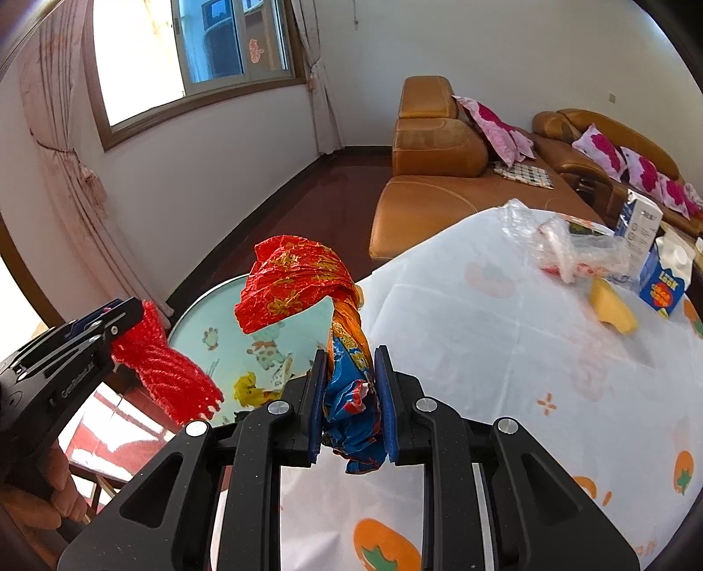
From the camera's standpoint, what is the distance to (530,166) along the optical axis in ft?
3.938

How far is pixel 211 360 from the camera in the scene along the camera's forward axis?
0.336 metres

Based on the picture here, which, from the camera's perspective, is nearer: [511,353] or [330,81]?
[511,353]

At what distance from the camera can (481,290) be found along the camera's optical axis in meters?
0.263

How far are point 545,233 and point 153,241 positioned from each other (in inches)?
52.10

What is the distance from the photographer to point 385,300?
10.97 inches

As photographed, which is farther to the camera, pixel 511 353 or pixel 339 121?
pixel 339 121

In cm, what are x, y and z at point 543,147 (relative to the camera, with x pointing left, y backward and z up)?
(-152.0, -148.6, 109.1)

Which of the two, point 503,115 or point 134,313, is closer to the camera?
point 134,313

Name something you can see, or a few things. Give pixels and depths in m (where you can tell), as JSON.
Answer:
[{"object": "white carton", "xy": [639, 224]}, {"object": "white tablecloth", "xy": [505, 351], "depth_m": 0.210}, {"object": "yellow wedge", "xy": [613, 307]}, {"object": "crumpled clear plastic bag", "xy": [567, 250]}, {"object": "blue carton", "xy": [665, 286]}, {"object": "bin", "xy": [229, 325], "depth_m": 0.356}]

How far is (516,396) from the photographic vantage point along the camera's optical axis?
179 mm

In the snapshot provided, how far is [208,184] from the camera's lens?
1.235 meters

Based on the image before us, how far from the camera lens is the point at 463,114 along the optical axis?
3.763ft

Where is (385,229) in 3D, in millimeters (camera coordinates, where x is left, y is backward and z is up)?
(-126, -874, 193)

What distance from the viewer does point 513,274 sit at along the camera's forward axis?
10.87 inches

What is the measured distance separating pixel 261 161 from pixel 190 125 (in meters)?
0.660

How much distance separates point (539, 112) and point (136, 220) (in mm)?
3121

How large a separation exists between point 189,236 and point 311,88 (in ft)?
5.751
